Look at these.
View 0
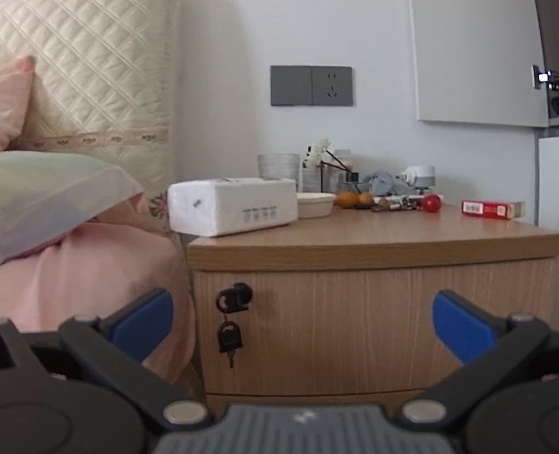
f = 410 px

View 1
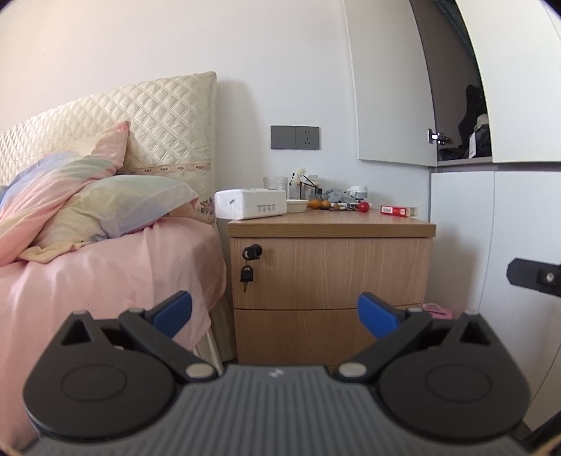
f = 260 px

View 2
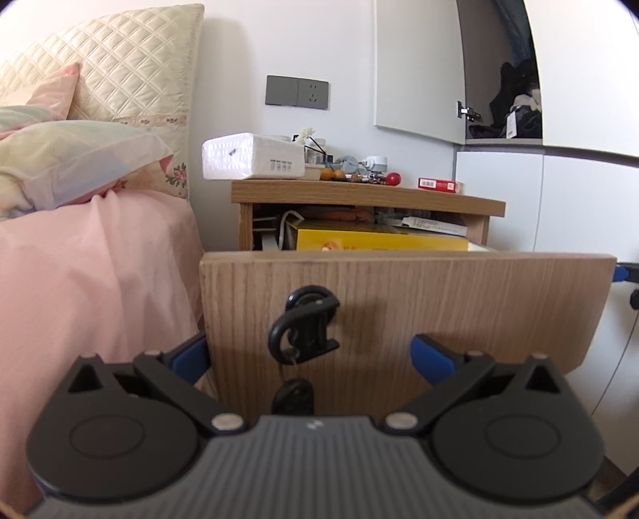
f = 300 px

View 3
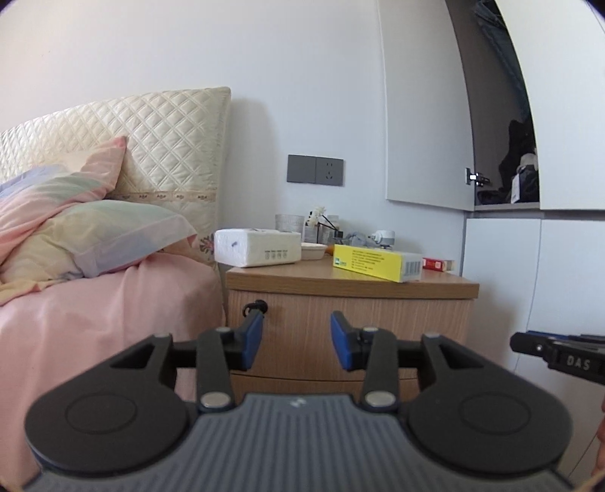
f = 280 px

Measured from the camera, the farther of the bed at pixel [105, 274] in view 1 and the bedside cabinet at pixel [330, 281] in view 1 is the bedside cabinet.
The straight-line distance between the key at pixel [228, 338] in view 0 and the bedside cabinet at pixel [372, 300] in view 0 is fifteen centimetres.
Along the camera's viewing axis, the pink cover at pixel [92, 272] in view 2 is thirteen centimetres out.
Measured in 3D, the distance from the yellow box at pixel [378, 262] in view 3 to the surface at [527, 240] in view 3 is fifty-four centimetres.
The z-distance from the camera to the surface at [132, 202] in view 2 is thirty centimetres.
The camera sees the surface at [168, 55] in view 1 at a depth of seventy-nine centimetres.
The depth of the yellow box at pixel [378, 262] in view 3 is forty-two centimetres.
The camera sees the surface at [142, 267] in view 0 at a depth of fifty-one centimetres.
